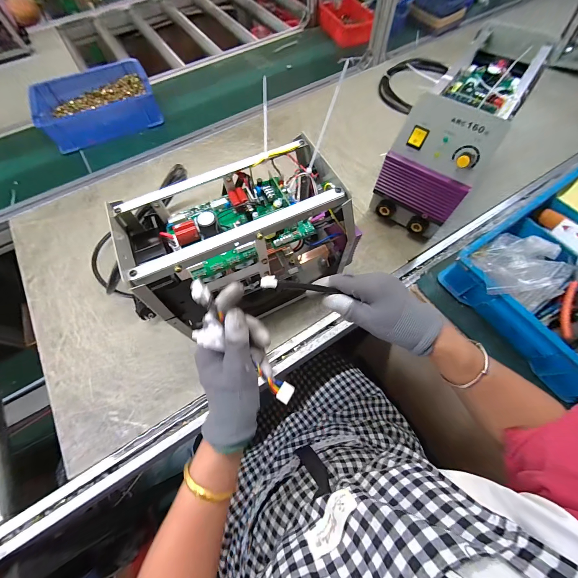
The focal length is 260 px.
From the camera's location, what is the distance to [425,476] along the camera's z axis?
0.896 feet

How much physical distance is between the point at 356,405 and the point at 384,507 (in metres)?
0.32

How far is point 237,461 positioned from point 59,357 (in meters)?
0.41

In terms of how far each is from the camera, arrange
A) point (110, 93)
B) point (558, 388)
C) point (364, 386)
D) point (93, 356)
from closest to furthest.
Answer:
point (558, 388), point (93, 356), point (364, 386), point (110, 93)

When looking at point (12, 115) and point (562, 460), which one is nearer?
point (562, 460)

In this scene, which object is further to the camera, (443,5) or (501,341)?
(443,5)

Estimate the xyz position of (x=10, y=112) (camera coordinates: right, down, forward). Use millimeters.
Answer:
(-1071, -677, 987)

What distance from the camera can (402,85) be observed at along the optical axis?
76.1 centimetres

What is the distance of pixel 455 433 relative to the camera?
71.6 centimetres

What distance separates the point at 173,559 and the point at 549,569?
12.10 inches

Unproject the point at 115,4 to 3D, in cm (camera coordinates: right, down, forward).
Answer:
(-74.7, -122.3, 110.4)

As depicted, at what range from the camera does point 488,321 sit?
446 millimetres

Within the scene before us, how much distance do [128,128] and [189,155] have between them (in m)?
0.21

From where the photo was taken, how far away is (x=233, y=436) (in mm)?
264

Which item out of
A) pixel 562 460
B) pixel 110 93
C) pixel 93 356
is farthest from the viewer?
pixel 110 93

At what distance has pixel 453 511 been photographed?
0.23 m

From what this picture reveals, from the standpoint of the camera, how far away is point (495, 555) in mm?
190

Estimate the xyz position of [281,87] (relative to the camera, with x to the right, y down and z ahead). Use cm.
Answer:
(-2.2, -61.1, 78.1)

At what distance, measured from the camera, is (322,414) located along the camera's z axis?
1.883 feet

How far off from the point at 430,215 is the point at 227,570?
2.419ft

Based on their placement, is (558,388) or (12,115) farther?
(12,115)

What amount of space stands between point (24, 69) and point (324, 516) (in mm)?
1649

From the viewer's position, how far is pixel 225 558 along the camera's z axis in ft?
1.54
